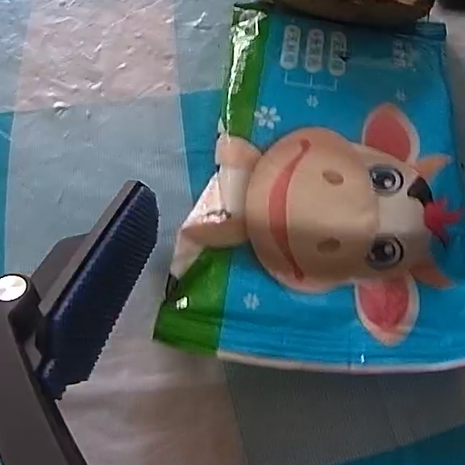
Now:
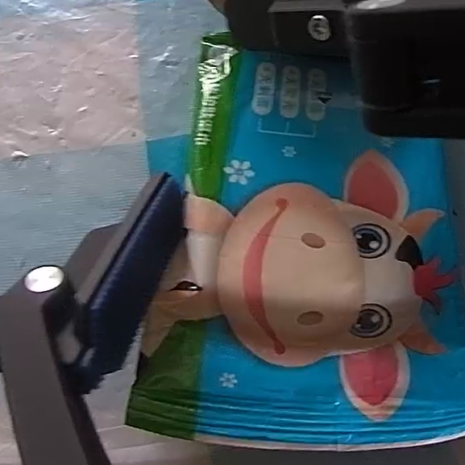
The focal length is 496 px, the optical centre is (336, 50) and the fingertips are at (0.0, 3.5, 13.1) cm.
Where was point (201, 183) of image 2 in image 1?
[233, 124]
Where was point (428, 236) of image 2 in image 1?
[437, 178]
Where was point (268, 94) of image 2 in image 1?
[294, 52]
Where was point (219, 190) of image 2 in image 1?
[249, 131]
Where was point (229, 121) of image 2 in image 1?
[258, 74]
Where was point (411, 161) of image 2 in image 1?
[423, 114]
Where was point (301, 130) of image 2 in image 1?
[324, 83]
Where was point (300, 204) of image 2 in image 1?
[322, 145]
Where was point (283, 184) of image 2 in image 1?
[306, 128]
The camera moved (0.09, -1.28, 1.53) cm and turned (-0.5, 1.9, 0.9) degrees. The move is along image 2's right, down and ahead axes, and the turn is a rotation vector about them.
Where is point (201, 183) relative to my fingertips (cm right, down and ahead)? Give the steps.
Match in image 1: (233, 124)
Lens distortion: significant, but it mostly cancels in the depth
Corrected for the turn = (233, 124) rotated by (0.5, -1.9, -0.9) degrees = (217, 122)
Parallax in y = 122 - 183 = -61 px
Pixels from centre = 122 - 50 = 72 px
Depth = (focal length × move down - pixels from centre × move ahead) / parallax = (496 × (-1.28) - 72 × 1.53) / (-61) = (-634.88 - 110.16) / (-61) = -745.04 / (-61) = 12.2 cm
Right of the camera ≈ -3.5 cm
Down from the camera ≈ 3.5 cm
From the fingertips = (right, down, depth) - fingertips = (-3.5, 3.5, 12.2) - (0.0, 3.5, 13.1) = (-3.5, 0.0, -0.9) cm
Between the fingers? maybe
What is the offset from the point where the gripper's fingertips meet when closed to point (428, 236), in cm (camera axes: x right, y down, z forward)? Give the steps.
Match in image 1: (437, 178)
Lens distortion: too large to triangulate
Depth ≈ 11.4 cm
Right of the camera ≈ 2.2 cm
Down from the camera ≈ 4.6 cm
From the fingertips = (right, down, depth) - fingertips = (2.2, 4.6, 11.4) - (0.0, 3.5, 13.1) = (2.2, 1.1, -1.7) cm
Between the fingers? maybe
